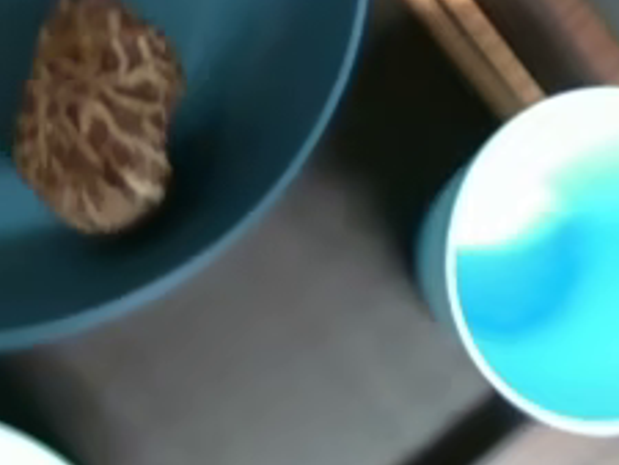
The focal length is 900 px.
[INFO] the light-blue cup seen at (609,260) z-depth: 0.256 meters
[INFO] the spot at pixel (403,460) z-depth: 0.267 meters
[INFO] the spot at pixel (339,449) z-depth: 0.266 meters
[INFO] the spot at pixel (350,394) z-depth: 0.268 meters
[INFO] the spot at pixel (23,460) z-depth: 0.218 meters
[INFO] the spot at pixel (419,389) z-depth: 0.269 meters
